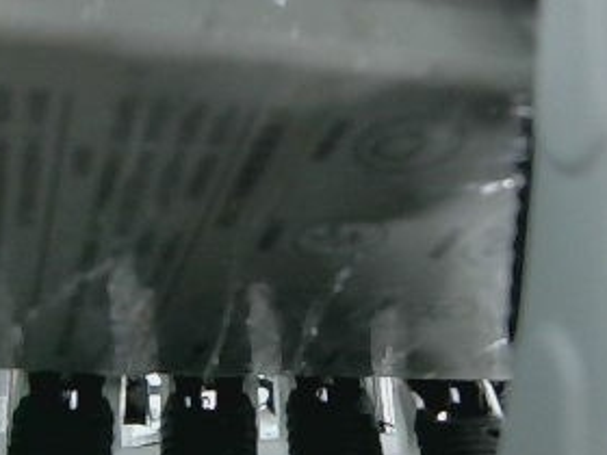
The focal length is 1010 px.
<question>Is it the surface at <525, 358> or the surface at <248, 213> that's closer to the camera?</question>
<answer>The surface at <525, 358></answer>
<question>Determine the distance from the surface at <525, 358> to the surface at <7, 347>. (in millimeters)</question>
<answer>About 86 mm</answer>
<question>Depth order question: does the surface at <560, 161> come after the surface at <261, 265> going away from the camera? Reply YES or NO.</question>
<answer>NO</answer>
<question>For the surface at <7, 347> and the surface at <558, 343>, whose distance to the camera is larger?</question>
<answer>The surface at <7, 347></answer>
